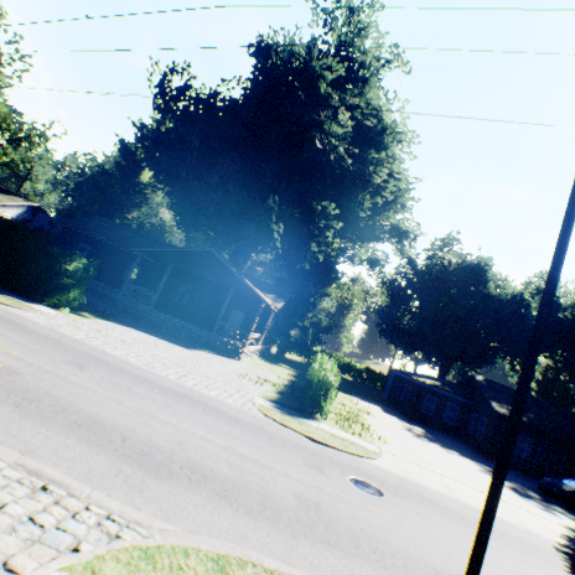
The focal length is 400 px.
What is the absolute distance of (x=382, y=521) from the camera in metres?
10.1

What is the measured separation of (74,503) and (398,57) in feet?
138

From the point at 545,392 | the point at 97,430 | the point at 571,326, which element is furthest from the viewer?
the point at 545,392

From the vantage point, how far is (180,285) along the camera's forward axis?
35.4 meters

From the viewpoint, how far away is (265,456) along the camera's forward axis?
11.6 metres

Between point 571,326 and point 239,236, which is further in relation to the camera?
point 571,326

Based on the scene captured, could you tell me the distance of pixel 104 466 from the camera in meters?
7.82

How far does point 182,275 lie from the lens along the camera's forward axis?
35504mm

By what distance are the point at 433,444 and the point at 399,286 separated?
111ft

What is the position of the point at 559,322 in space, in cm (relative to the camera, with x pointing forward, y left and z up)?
(4030, -2919, -372)

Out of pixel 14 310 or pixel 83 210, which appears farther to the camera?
pixel 83 210

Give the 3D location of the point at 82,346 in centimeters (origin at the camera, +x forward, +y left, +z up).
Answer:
(1592, 757, -210)

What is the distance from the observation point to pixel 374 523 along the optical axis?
9819 millimetres

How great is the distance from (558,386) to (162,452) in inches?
2934

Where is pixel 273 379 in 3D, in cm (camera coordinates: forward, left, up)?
(2657, 78, -586)

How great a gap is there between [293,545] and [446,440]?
26.7 meters

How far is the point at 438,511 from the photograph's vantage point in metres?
12.5

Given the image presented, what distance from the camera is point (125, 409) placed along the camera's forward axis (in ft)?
36.4

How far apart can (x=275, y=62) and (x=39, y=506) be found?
124 ft

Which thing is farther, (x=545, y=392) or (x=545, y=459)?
(x=545, y=392)

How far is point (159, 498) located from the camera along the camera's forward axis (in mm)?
7416

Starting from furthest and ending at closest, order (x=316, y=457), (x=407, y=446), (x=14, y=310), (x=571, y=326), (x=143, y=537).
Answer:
1. (x=571, y=326)
2. (x=407, y=446)
3. (x=14, y=310)
4. (x=316, y=457)
5. (x=143, y=537)

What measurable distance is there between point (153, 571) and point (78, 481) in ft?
7.59
